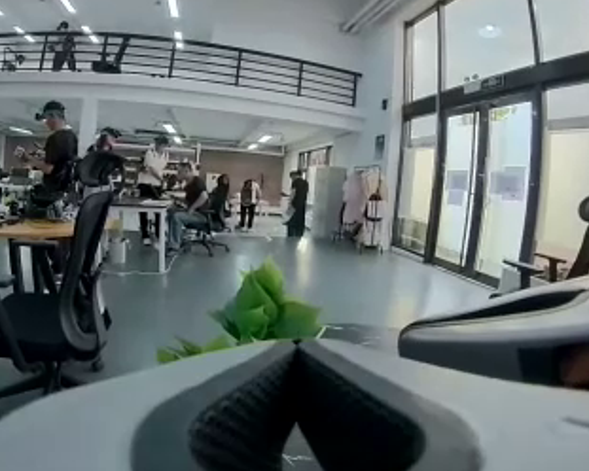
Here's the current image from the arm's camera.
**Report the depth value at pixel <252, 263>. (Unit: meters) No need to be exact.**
3.6 m

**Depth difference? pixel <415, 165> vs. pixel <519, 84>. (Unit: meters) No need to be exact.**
1.8 m

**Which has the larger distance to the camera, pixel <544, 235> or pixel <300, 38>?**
pixel <300, 38>

